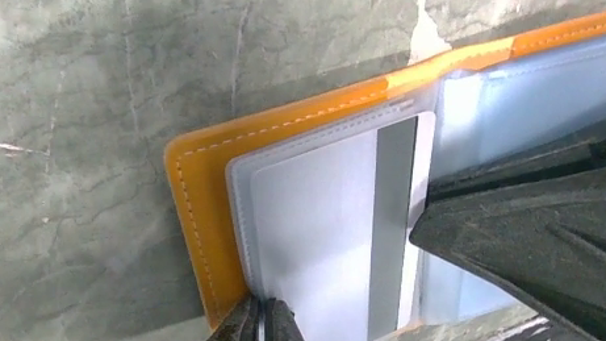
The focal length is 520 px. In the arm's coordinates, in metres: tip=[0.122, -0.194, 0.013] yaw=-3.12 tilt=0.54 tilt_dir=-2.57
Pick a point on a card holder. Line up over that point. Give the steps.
Card holder: at (510, 107)
Spot straight below the gripper: (272, 290)
Offset right in the image ≈ 0.072 m
Offset up in the image ≈ 0.049 m
Image right, in the arm's axes = (cos(yaw), sin(yaw)) = (cos(-3.12), sin(-3.12)) = (-1.000, -0.022)
Image up, in the arm's axes = (-sin(yaw), cos(yaw)) = (0.022, -1.000)
Move = offset right × image right + offset up × image up = 0.072 × (-1.000, -0.022) + 0.049 × (0.022, -1.000) = (-0.071, -0.051) m
Target = tip + move = (0.122, -0.194) + (-0.071, -0.051) = (0.051, -0.245) m
Length of the move = √((-0.071)² + (-0.051)²) = 0.087 m
Lined up to begin with (within 0.02 m)? 0.087 ≥ 0.02, so no
